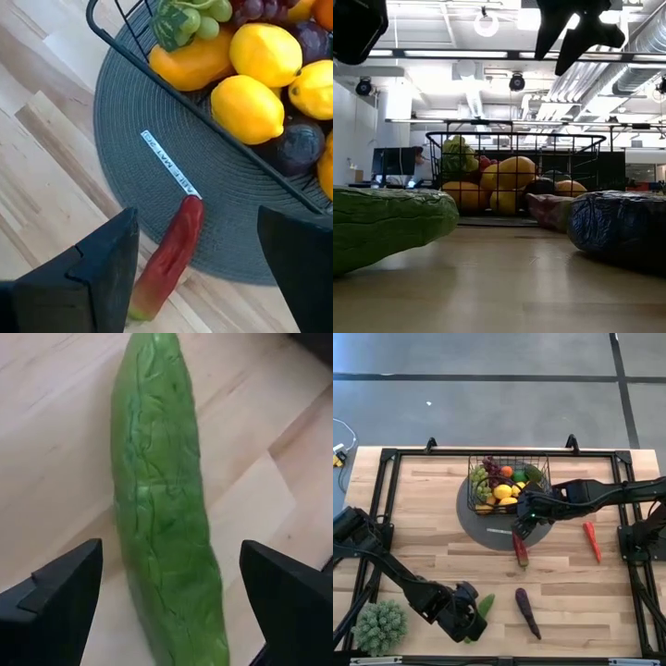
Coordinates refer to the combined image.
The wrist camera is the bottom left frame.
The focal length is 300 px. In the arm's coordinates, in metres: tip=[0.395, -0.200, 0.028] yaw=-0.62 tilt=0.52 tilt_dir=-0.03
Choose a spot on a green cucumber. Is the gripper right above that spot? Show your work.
Green cucumber: pixel (162, 518)
Where the gripper would land: (177, 554)
Gap right in the image ≈ -0.006 m
Gap up in the image ≈ 0.014 m
Image right, in the arm's axes = (cos(yaw), sin(yaw)) = (cos(-0.62), sin(-0.62)) = (0.814, -0.581)
Image up, in the arm's axes = (-sin(yaw), cos(yaw)) = (0.581, 0.814)
Move = gap right × image right + gap up × image up = -0.006 × (0.814, -0.581) + 0.014 × (0.581, 0.814) = (0.003, 0.015) m
Target = tip + move = (0.395, -0.200) + (0.003, 0.015) = (0.398, -0.185) m
Length of the move = √(0.003² + 0.015²) = 0.015 m
Lined up (within 0.02 m)? 0.015 < 0.02, so yes
